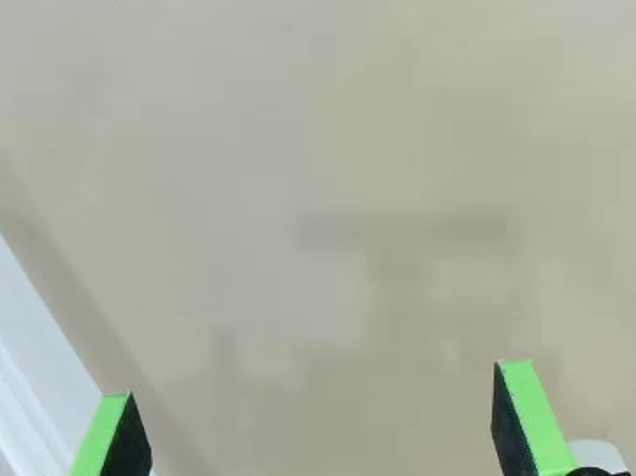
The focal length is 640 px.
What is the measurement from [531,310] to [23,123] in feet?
0.80

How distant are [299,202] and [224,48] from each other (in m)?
0.08

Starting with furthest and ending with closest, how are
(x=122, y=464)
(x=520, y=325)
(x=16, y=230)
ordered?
(x=16, y=230) > (x=520, y=325) > (x=122, y=464)

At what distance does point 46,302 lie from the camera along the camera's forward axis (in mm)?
270

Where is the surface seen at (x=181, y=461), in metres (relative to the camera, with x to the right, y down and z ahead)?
(-0.057, 0.096, 0.258)

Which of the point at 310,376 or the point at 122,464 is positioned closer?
the point at 122,464

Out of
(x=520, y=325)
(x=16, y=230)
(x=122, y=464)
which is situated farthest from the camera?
(x=16, y=230)

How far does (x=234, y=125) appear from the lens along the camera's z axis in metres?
0.27

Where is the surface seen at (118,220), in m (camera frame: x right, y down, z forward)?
(-0.087, -0.007, 0.269)

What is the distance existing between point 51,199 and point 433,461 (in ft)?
0.66

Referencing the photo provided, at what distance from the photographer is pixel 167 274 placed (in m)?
0.26

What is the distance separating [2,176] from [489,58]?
0.750 ft

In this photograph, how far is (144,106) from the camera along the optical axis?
27.1 cm

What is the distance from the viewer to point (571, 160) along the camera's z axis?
0.25 metres

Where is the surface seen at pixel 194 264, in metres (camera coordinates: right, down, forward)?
(-0.052, 0.011, 0.263)

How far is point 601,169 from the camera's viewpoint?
0.24 metres

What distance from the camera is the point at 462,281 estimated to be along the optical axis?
24.9cm

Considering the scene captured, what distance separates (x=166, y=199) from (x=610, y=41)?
0.20 m

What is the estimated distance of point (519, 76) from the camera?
0.25 m

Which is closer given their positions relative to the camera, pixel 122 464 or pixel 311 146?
pixel 122 464

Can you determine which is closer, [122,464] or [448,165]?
[122,464]

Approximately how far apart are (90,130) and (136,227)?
2.01 inches

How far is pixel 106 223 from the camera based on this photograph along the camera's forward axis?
26.9 centimetres
